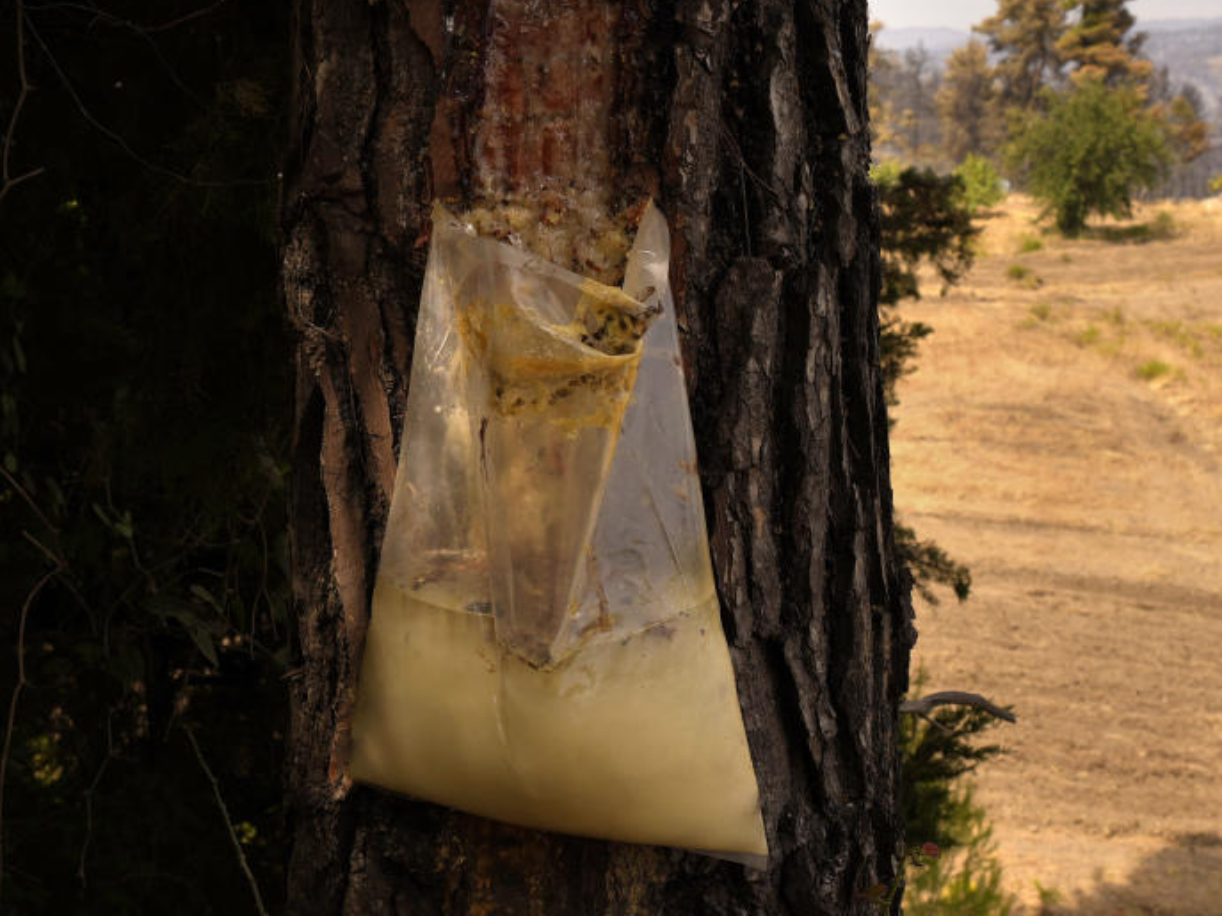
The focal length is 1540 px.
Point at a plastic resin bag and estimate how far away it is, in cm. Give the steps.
Position in the image: (554, 564)
Opposite edges: (516, 249), (586, 831)
Span in the image = sqrt((586 - 516)^2 + (831 - 249)^2) = 586 px
True span ≈ 25.1 cm
Depth = focal length * true span / span in the image = 1540 * 25.1 / 586 = 66.0 cm
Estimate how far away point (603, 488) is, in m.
0.652
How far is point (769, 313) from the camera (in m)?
0.693
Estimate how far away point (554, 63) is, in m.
0.673
